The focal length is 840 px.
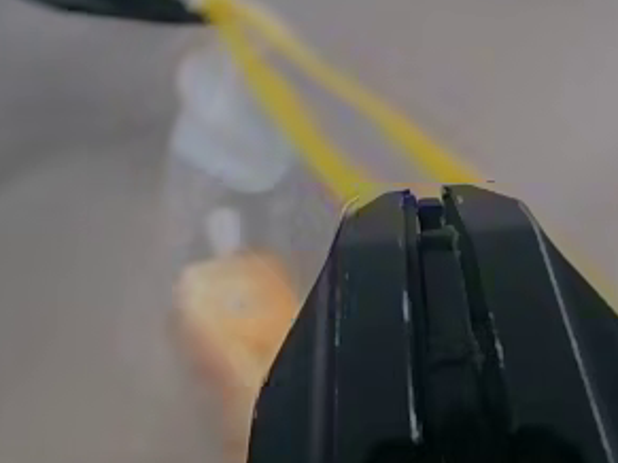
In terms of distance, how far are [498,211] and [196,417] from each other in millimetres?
181

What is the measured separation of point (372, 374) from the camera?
0.066 m

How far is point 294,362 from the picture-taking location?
7.0 cm

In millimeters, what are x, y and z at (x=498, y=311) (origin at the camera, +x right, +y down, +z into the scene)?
(15, 6, 67)

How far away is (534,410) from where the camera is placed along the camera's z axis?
6.1 centimetres

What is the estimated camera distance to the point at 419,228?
83 mm

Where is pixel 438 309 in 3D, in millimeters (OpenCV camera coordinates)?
(11, 7, 72)

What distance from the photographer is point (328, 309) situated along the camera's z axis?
73mm

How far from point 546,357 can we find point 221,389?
0.639 ft

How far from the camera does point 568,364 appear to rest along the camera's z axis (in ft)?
0.210

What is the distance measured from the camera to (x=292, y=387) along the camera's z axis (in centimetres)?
6.8

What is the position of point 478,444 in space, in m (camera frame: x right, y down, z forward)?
(0.013, 0.016, 0.064)

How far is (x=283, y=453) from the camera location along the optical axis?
64mm

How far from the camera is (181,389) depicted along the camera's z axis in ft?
0.817
